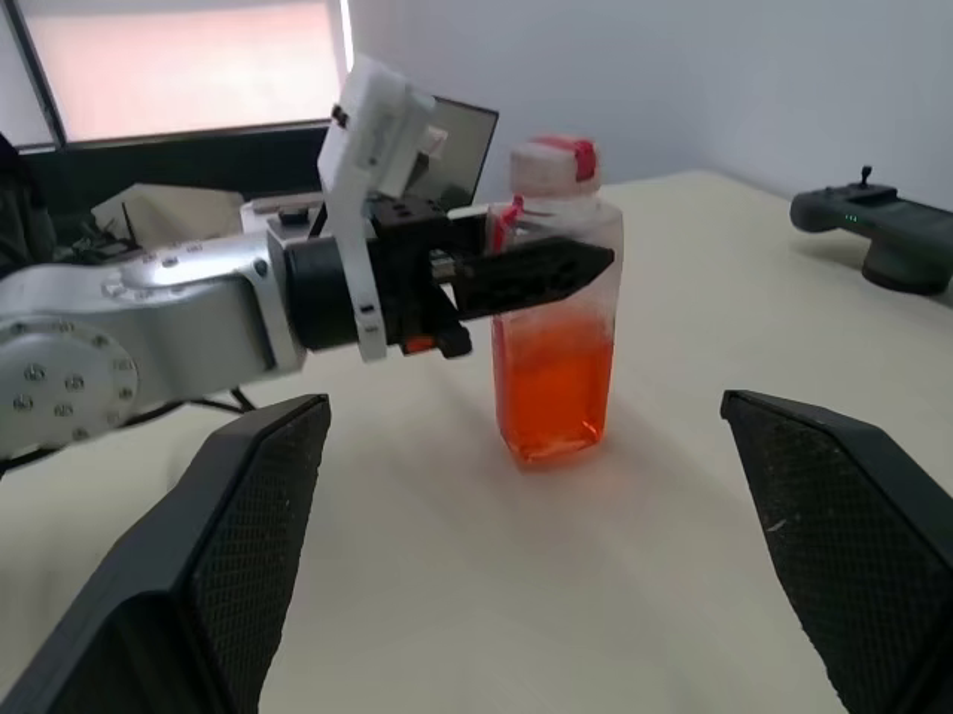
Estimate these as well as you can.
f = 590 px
- Estimate where the bottle is relative to the camera in 3D, returning x, y, z in inches with axes x right, y down, z forward.
= (1.5, -0.2, 11.4)
